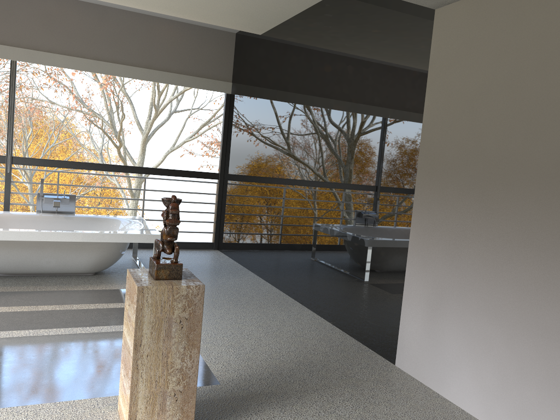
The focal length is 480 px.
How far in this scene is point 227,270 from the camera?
5584 millimetres

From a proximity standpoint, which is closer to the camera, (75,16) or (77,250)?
(77,250)

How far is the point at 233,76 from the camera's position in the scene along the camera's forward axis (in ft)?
21.6

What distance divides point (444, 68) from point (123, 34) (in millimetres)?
4452

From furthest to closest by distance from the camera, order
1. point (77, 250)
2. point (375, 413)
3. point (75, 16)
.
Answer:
1. point (75, 16)
2. point (77, 250)
3. point (375, 413)

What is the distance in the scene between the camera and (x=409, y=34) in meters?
3.27

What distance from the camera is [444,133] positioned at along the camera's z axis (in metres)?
2.92

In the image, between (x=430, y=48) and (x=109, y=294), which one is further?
(x=109, y=294)

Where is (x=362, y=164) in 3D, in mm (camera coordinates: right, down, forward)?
(630, -311, 3690)

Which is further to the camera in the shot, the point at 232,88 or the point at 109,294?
the point at 232,88

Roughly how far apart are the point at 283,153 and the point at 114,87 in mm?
14264

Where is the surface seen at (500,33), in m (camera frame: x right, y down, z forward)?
(1.17, -0.91, 2.58)

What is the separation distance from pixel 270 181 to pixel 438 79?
258 cm

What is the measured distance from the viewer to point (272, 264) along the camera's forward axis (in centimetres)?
511

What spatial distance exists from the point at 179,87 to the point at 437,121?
20.5ft

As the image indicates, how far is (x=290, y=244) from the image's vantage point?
475cm

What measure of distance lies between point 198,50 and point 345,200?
3.62 metres

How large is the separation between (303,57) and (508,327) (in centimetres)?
319

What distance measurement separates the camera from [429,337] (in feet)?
9.67

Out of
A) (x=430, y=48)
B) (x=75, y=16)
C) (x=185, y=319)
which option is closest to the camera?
(x=185, y=319)

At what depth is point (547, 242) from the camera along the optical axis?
228cm

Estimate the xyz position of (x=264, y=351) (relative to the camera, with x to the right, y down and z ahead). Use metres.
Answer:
(-0.10, 0.98, 3.26)

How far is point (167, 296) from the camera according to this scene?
81.0 inches
